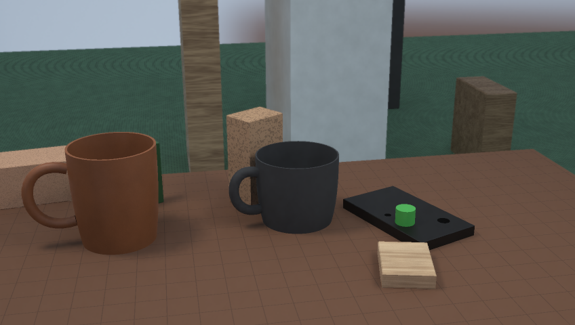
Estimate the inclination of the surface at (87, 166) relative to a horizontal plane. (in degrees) 90
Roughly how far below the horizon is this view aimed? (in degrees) 20
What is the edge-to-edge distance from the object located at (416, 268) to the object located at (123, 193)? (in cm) 20.8
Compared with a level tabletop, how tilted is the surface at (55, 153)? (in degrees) 0
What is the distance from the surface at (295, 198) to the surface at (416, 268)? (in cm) 13.5
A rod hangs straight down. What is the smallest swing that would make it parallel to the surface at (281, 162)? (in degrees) 2
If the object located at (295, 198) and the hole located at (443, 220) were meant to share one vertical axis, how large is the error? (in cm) 14.5
